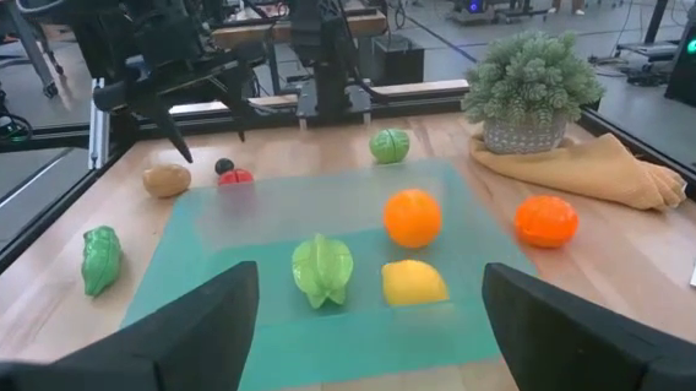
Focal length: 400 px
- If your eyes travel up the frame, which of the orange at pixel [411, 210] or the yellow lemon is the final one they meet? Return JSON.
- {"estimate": "the orange"}
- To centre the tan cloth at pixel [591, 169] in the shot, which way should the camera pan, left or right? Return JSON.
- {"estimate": "right"}
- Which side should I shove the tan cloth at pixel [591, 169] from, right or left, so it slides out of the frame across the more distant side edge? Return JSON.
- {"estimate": "right"}
